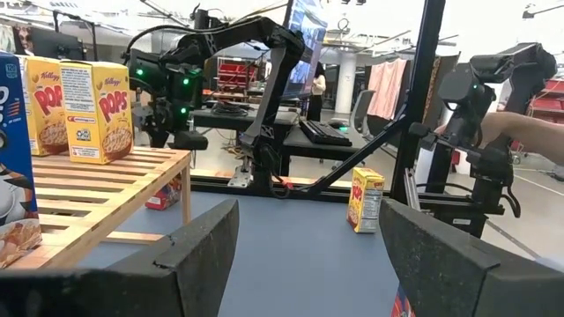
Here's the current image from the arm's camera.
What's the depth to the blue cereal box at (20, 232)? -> 175mm.
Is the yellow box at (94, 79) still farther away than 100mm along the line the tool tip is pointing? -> Yes.
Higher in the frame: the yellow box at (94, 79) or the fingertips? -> The yellow box at (94, 79).
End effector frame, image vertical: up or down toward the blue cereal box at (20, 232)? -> Down.
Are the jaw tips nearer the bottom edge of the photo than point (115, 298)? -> No.
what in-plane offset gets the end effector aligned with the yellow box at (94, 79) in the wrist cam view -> 231mm left, 32mm up.
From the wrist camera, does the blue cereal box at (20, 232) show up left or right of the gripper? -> Left.
